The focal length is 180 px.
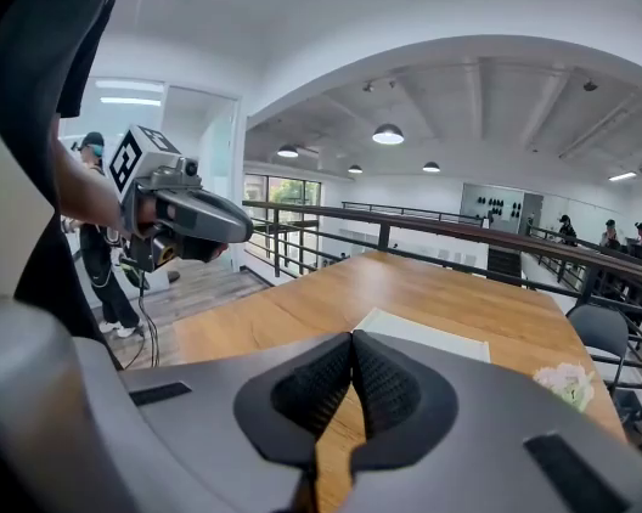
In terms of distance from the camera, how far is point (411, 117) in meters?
3.998

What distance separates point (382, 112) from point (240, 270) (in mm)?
5295

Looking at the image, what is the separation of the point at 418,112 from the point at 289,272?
17.017ft

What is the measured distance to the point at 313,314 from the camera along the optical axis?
52.4cm

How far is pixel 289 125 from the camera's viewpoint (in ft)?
16.567

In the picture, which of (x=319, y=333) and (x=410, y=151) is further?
(x=410, y=151)

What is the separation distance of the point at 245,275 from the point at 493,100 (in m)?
6.346

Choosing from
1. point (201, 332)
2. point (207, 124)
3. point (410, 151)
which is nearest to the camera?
point (201, 332)

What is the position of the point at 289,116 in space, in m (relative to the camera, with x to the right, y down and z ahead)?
(-1.050, -4.088, 4.586)

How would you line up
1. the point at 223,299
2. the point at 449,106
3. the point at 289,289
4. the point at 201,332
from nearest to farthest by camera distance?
the point at 201,332 < the point at 289,289 < the point at 223,299 < the point at 449,106

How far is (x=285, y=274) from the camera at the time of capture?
97.30 inches

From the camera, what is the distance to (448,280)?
71.6cm

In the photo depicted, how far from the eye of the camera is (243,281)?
8.186 ft

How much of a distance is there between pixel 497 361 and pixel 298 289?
62.2 centimetres

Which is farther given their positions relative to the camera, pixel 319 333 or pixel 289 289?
pixel 289 289

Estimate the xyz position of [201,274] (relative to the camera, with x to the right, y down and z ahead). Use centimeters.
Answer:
(-181.2, 28.7, 262.3)

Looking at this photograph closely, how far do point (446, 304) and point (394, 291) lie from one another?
19.6 centimetres

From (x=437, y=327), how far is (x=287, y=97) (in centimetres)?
246.0

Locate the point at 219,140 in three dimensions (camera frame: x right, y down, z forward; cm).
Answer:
(-164.3, -174.5, 242.9)

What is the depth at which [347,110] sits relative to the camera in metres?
4.092

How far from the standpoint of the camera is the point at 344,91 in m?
3.409

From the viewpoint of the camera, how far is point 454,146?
15.540ft

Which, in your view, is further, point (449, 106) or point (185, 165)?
point (449, 106)
